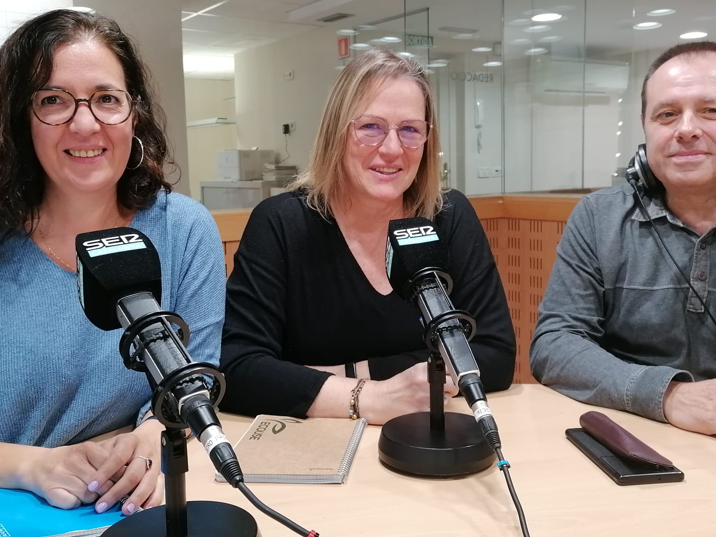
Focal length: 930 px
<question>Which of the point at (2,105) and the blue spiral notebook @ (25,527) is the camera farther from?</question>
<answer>The point at (2,105), by depth.</answer>
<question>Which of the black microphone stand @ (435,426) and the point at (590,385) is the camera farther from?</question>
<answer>The point at (590,385), by depth.</answer>
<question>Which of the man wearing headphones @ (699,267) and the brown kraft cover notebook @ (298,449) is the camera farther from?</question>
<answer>The man wearing headphones, by depth.</answer>
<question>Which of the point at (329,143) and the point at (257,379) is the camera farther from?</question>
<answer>The point at (329,143), by depth.</answer>
